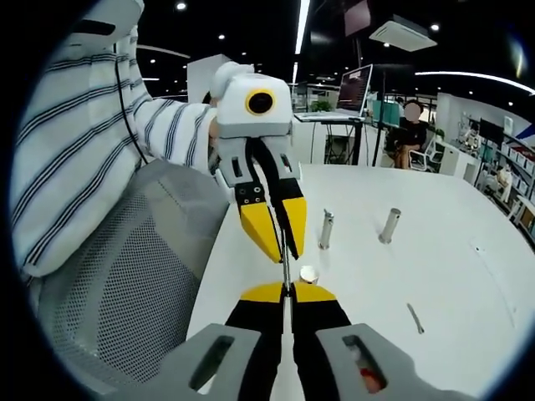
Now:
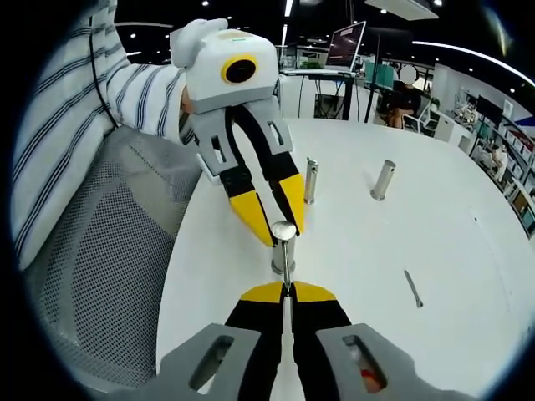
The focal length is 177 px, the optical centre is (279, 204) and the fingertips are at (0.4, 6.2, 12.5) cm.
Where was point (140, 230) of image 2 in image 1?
[167, 263]
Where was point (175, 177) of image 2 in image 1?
[201, 216]
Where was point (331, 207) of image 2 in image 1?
[343, 251]
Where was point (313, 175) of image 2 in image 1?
[329, 226]
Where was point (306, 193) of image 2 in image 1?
[322, 239]
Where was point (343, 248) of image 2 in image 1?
[354, 287]
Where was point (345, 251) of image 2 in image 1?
[356, 290]
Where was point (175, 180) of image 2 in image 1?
[201, 218]
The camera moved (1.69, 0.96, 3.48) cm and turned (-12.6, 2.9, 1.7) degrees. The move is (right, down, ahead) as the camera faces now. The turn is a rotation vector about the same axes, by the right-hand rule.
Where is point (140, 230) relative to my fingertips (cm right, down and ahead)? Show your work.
In image 1: (167, 263)
Lens distortion: too large to triangulate
Depth ≈ 19.5 cm
Right of the camera ≈ -20.1 cm
Down from the camera ≈ 3.8 cm
Offset = (right, down, depth) - fingertips = (-20.1, 3.8, 19.5) - (0.4, 6.2, 12.5) = (-20.5, -2.4, 7.0) cm
Between the fingers? no
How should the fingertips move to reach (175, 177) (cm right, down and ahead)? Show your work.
In image 1: (201, 216)
Lens distortion: too large to triangulate
Depth ≈ 27.8 cm
Right of the camera ≈ -18.8 cm
Down from the camera ≈ -4.9 cm
Offset = (right, down, depth) - fingertips = (-18.8, -4.9, 27.8) - (0.4, 6.2, 12.5) = (-19.2, -11.1, 15.3) cm
Between the fingers? no
